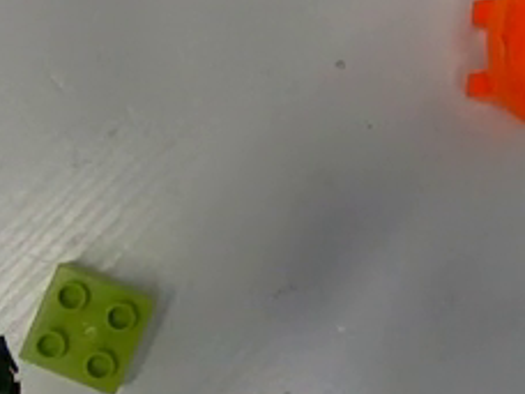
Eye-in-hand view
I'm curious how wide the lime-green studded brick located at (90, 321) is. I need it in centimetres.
About 3.1 centimetres, judging by the image.
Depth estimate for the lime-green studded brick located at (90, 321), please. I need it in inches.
I'd say 10.8 inches.
